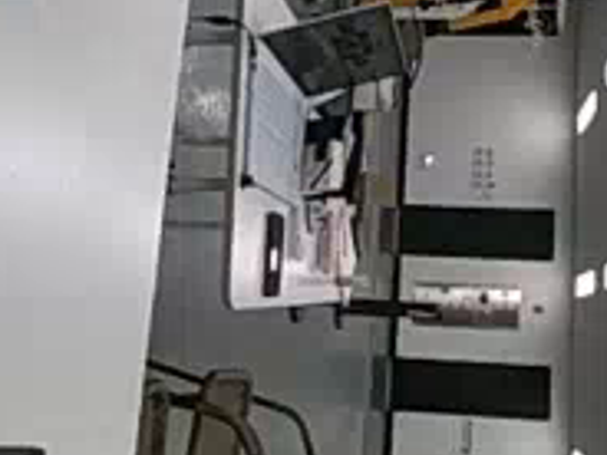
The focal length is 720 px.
which nearer the surface at (x=262, y=380) or the surface at (x=61, y=41): surface at (x=61, y=41)
which nearer the surface at (x=321, y=265) or the surface at (x=453, y=90): surface at (x=321, y=265)
which nearer the surface at (x=94, y=252) or the surface at (x=447, y=103): surface at (x=94, y=252)
